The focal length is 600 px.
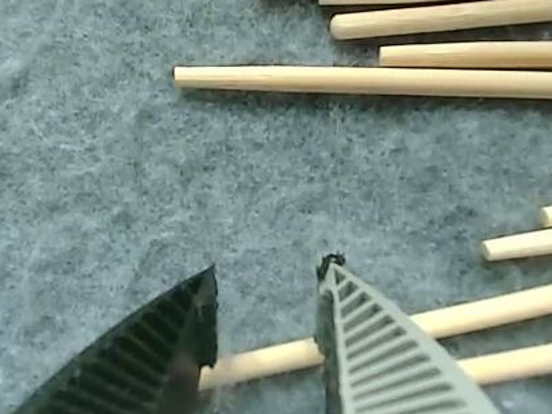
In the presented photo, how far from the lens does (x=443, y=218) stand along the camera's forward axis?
135 mm

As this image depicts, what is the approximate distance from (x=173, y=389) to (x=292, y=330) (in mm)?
43

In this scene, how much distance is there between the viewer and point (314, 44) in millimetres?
138

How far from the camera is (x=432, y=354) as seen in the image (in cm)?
9.8

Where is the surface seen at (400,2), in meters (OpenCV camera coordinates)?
(0.027, -0.045, 0.135)

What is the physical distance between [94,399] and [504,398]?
0.289ft

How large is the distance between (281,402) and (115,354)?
0.05 m

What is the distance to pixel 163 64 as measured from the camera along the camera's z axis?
0.14 m

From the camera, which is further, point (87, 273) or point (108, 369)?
point (87, 273)

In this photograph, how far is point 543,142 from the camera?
0.445 ft

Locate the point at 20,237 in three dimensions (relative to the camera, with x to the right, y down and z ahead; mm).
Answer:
(-58, 7, 135)

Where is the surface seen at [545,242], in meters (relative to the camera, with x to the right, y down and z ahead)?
(0.056, 0.007, 0.131)

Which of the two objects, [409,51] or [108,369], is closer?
[108,369]

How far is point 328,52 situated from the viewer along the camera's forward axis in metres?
0.14

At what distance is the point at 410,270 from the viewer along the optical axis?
0.13 metres

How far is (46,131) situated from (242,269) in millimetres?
56

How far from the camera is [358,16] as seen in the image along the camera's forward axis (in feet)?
0.44

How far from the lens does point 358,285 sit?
0.386ft

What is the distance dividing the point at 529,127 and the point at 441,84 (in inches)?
0.87

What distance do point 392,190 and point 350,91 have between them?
2.4 centimetres

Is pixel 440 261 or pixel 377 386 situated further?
pixel 440 261
